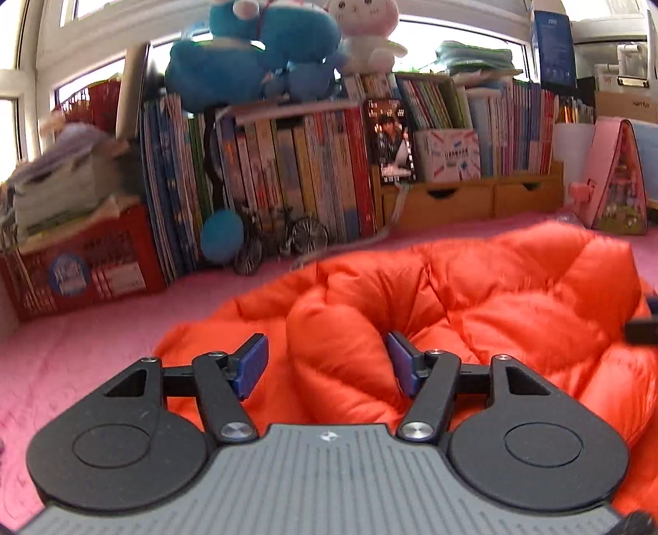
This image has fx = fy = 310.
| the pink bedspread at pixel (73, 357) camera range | 10.5 inches. |
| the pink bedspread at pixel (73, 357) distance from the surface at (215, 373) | 13.4 inches. |
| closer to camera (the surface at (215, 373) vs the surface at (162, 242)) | The surface at (215, 373). |
